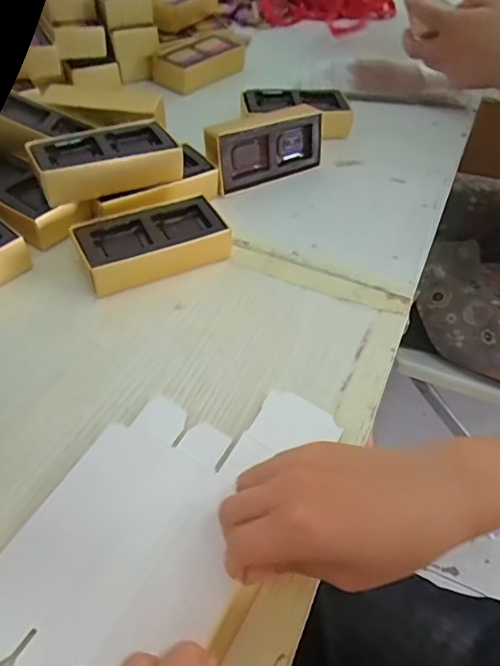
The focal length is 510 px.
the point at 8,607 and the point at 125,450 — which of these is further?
the point at 125,450

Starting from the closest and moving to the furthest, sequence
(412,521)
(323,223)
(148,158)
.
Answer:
(412,521) → (148,158) → (323,223)

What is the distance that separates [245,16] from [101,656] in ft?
2.868

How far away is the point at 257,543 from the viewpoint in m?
0.231

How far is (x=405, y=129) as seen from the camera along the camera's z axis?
0.579 metres

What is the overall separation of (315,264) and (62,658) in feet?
1.032

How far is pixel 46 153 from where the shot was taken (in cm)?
41.4

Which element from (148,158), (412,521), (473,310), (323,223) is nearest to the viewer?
(412,521)

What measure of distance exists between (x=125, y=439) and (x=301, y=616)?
0.448 feet

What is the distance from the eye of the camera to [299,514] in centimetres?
22.1

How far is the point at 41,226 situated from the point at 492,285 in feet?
1.869

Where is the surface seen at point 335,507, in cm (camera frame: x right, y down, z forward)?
(3.7, 7.6, 22.0)

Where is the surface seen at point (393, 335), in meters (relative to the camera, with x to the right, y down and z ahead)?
(0.106, 0.002, 0.378)

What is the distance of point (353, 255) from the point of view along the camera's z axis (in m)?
0.433

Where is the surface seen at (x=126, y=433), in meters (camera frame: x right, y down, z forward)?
(-0.075, 0.061, 0.307)

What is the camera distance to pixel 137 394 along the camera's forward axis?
33.4cm

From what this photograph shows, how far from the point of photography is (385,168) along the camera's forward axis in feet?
1.710

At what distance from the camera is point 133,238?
15.86 inches

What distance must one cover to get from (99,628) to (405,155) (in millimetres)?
502

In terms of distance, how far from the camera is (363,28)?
2.602 feet

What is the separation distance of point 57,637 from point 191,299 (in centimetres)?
23.2

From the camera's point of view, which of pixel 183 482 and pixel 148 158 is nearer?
pixel 183 482

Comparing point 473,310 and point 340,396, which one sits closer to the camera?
point 340,396
